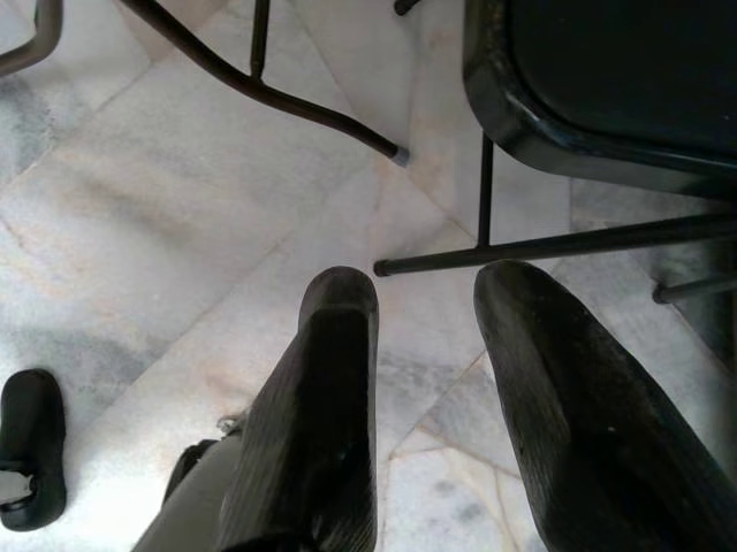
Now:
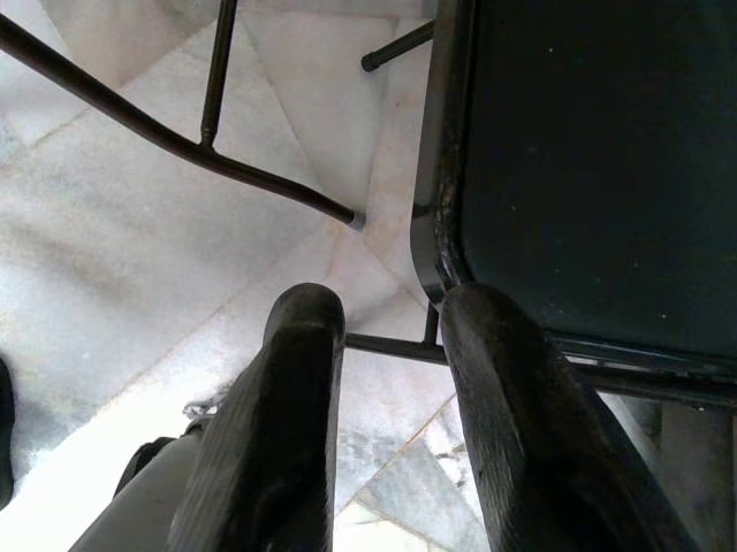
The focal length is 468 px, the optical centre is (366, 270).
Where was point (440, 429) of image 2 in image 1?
hidden
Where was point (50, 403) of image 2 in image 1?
[127, 340]
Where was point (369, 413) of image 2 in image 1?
[426, 342]
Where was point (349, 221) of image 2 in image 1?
[393, 155]
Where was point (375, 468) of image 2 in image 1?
[436, 396]
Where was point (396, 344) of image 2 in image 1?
[450, 255]
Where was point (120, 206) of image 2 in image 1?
[178, 159]
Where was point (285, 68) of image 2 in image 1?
[322, 19]
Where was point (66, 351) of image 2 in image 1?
[137, 293]
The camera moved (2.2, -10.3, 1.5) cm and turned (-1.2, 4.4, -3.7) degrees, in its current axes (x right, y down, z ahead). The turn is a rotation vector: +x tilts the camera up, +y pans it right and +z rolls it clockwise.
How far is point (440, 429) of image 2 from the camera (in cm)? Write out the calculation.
Same point in image 1: hidden, so can't triangulate
Depth ≈ 62.2 cm
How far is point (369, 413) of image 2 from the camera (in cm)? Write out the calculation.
Same point in image 1: (426, 342)
Lens distortion: small
Corrected for the turn = (426, 342) rotated by (1.2, -4.4, 3.7) degrees = (385, 334)
Shift in y = 334 - 413 = -79 px
Pixels from centre = 334 - 270 = 64 px
Depth = (focal length · move down - pixels from centre · move ahead) / shift = (468 · (-10.3) - 64 · 1.5) / (-79) = (-4820.4 - 96) / (-79) = -4916.4 / (-79) = 62.2 cm
